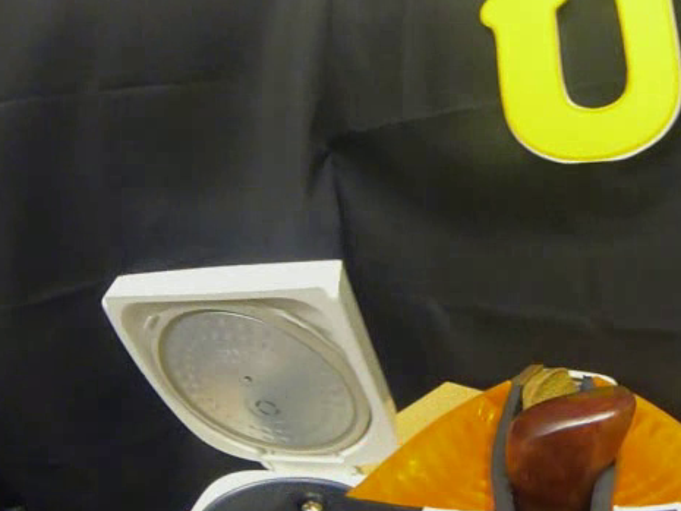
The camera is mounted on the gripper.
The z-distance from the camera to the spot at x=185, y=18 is 89.8 cm.
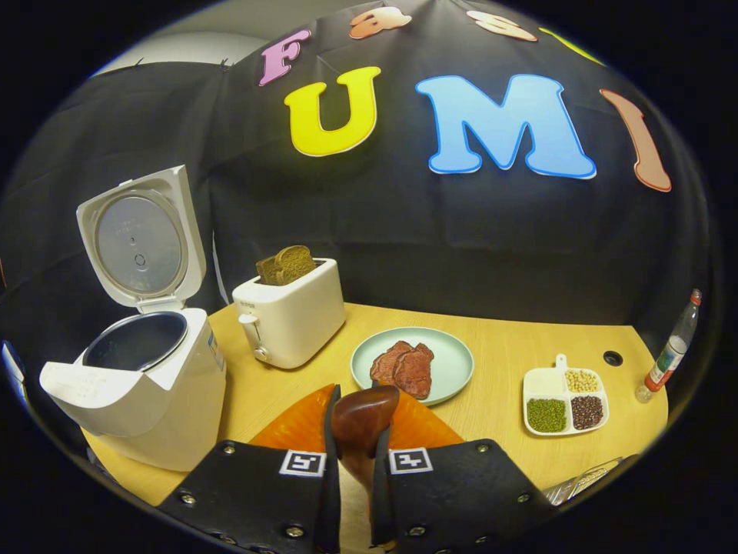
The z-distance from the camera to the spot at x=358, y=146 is 52.7 cm.
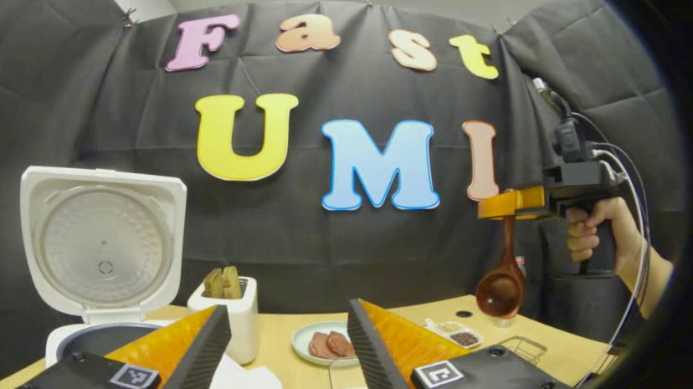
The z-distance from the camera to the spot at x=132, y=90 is 70.3 cm.
